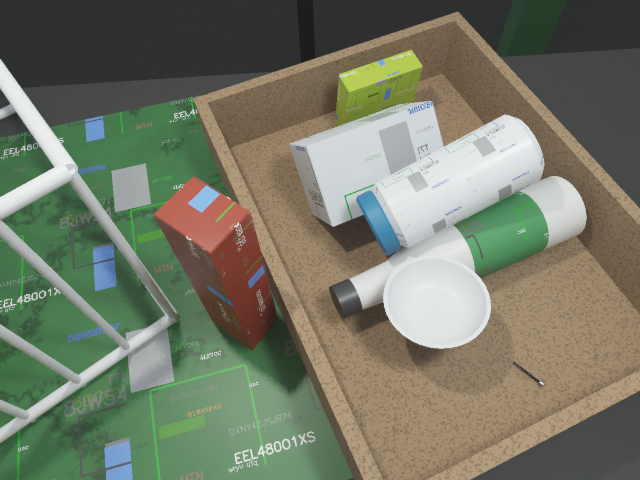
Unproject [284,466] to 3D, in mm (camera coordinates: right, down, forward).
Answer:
(-28, 178, 407)

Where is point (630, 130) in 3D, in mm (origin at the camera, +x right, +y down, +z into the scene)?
(341, -120, 570)

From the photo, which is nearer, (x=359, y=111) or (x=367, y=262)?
(x=367, y=262)

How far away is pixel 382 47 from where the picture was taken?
542 millimetres

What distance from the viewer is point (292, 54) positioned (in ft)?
6.475

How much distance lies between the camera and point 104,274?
49.7 centimetres

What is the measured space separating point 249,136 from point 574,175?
0.327 m

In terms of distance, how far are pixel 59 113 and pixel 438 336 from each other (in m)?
0.496

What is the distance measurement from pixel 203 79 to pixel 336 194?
28.0cm

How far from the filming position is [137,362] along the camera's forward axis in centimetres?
45.2

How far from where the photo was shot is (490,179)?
397 millimetres

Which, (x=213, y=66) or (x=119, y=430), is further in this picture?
(x=213, y=66)

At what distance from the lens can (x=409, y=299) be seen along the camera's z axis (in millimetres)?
424

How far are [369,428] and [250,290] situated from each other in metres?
0.151

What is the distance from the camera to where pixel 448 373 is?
438 millimetres

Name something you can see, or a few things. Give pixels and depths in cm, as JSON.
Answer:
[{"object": "box", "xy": [220, 259], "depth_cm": 31.6}]

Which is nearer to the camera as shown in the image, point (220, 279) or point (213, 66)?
point (220, 279)

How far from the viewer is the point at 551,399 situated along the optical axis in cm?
42.5
